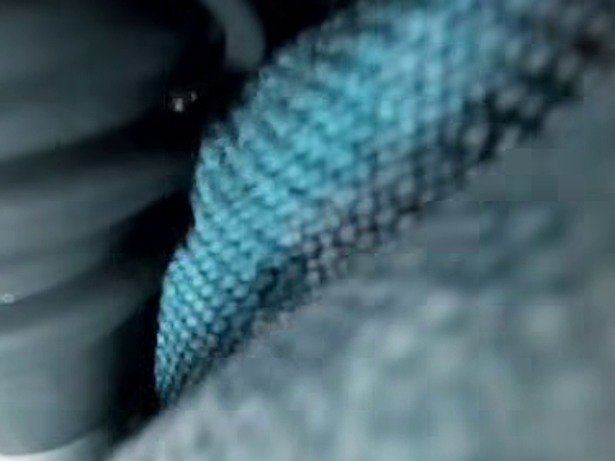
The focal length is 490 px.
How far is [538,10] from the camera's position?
3.53 inches

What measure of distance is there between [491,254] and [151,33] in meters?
0.061

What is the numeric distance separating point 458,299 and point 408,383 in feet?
0.051

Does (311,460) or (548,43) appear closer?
(311,460)

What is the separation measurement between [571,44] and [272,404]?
0.084 metres

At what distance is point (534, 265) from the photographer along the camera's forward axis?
77mm

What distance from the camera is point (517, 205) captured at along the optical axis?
3.38 inches

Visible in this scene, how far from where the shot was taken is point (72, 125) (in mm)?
73

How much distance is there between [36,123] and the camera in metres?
0.069

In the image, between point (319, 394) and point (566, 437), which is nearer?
point (566, 437)

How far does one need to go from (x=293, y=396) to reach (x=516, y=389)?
0.036 meters

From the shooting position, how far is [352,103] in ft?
0.283

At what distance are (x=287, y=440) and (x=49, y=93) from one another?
6.4 centimetres

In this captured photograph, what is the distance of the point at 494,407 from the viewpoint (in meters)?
0.067

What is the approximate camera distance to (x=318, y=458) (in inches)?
2.95

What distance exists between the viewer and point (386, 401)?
0.075 m

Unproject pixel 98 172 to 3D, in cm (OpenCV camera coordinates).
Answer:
(-3.2, -0.9, 7.6)

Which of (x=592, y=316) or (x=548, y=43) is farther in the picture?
(x=548, y=43)

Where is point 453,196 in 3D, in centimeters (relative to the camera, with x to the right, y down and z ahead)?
(2.7, -0.6, 9.7)

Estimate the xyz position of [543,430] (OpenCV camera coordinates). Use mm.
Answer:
(29, 25, 62)
